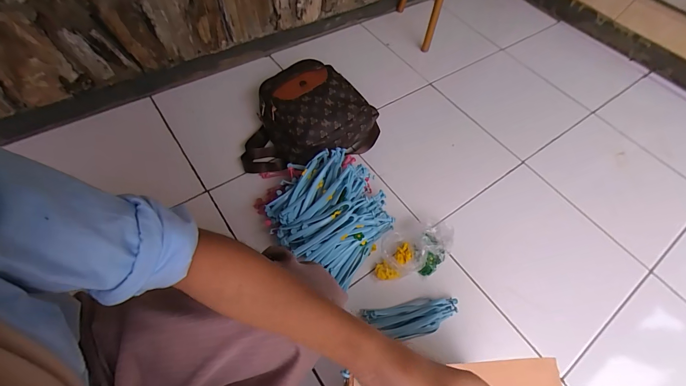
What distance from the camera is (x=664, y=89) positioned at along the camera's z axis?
1.12 m

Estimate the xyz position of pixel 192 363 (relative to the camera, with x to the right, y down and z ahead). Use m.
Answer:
(-0.157, 0.177, 0.333)

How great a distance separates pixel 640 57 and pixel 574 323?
1.05 m

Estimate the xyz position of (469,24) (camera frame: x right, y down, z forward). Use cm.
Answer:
(46.8, -62.8, 119.1)

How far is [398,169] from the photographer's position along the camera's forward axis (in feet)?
2.92

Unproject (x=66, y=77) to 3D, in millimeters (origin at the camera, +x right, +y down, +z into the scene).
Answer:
(-654, -272, 758)

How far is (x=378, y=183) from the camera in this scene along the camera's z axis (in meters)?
0.84

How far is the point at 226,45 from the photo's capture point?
947mm

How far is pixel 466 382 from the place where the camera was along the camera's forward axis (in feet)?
0.77

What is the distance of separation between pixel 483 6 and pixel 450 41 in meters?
0.28

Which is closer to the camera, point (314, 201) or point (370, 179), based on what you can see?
point (314, 201)

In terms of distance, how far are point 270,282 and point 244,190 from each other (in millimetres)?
558

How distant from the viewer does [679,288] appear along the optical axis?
0.75 meters

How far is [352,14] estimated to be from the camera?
3.677 feet

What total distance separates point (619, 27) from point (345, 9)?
1.00 meters

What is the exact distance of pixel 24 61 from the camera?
701mm

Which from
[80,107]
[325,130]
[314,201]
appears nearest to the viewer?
[314,201]

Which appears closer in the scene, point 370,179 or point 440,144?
point 370,179

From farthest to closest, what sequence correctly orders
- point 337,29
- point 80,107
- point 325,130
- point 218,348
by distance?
point 337,29, point 80,107, point 325,130, point 218,348

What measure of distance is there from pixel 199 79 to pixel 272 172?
0.39m

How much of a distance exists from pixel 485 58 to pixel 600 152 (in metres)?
0.47

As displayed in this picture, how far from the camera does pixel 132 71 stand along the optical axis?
2.769 ft

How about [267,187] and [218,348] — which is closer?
[218,348]
